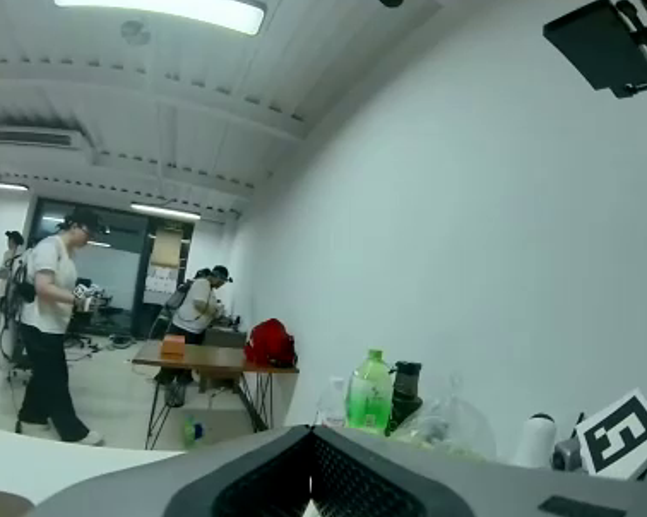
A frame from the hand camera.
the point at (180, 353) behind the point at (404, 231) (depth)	0.3 m
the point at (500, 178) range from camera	0.7 m
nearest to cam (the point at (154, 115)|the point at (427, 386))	the point at (427, 386)
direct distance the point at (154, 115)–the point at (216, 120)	0.7 m
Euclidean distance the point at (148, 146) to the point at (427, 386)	3.8 m
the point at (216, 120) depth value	2.5 m
